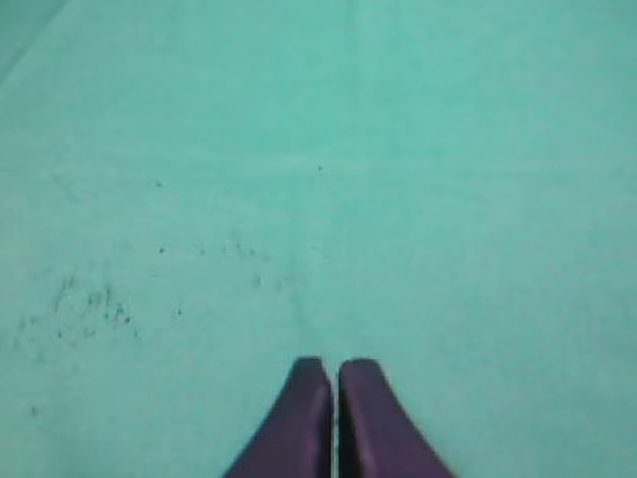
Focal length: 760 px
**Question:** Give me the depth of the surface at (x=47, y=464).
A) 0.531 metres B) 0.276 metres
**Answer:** B) 0.276 metres

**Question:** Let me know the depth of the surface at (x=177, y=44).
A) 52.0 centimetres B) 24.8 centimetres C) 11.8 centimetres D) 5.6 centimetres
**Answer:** A) 52.0 centimetres

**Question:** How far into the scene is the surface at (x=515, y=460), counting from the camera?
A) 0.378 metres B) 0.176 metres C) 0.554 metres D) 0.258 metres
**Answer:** D) 0.258 metres

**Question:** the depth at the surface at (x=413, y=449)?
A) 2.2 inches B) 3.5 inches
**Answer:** B) 3.5 inches

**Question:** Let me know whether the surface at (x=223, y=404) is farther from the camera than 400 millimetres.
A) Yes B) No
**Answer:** B) No

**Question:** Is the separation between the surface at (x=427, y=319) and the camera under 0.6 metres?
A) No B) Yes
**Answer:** B) Yes

